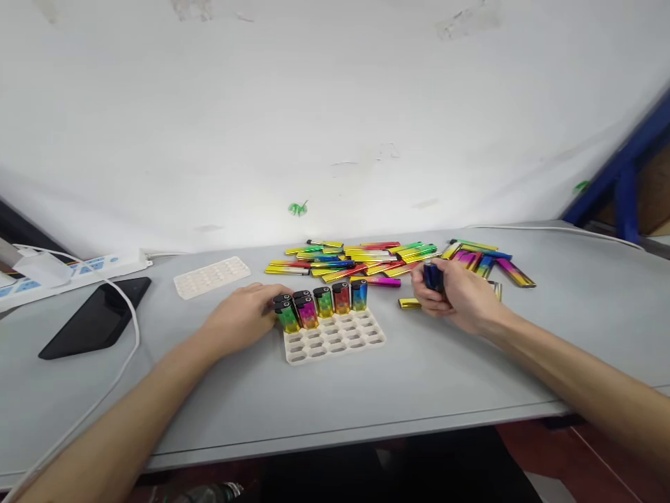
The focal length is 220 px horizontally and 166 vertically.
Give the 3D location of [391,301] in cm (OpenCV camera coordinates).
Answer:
(8.4, 9.9, 33.6)

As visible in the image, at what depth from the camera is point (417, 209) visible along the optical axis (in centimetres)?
48.2

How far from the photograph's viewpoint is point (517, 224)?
1.794ft

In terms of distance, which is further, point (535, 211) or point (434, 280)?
point (535, 211)

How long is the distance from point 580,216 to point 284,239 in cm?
69.7

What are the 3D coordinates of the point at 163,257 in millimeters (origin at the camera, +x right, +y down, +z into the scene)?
(-383, 18, 480)

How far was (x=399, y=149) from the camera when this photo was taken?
0.399m

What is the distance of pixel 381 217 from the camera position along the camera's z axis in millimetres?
481

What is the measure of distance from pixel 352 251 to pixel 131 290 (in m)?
0.395

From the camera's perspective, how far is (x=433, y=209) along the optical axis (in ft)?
1.605

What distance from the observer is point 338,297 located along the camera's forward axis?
0.293m

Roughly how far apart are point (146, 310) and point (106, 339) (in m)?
0.060

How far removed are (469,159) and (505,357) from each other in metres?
0.422

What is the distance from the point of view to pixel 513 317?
223 mm

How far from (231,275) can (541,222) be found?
713 millimetres

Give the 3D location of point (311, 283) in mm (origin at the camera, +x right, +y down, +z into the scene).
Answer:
(-39, 69, 365)

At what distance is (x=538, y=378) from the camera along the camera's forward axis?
8.81 inches

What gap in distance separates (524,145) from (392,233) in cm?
31.1

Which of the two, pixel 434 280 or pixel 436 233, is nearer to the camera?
pixel 434 280

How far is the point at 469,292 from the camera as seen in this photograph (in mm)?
225
